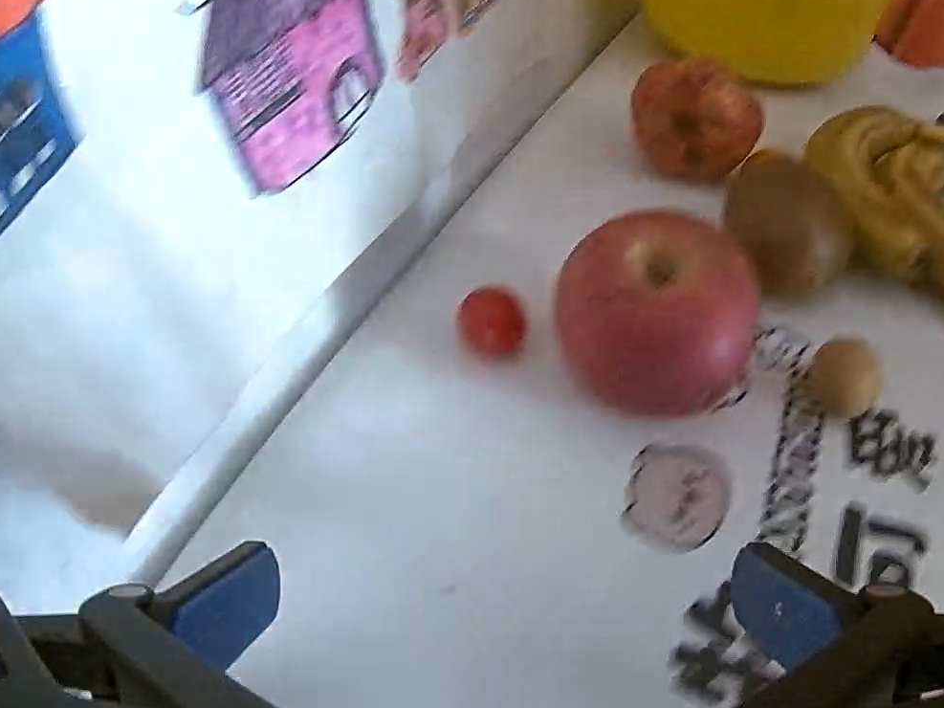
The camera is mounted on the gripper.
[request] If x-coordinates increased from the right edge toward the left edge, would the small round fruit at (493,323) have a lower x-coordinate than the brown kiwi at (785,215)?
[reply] no
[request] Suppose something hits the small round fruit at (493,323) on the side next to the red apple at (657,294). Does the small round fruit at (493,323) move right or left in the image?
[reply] left
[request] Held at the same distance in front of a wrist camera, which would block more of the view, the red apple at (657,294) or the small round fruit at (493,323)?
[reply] the red apple
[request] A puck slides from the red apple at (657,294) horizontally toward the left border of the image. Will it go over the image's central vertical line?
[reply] yes
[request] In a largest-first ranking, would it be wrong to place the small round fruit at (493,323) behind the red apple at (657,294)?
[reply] no
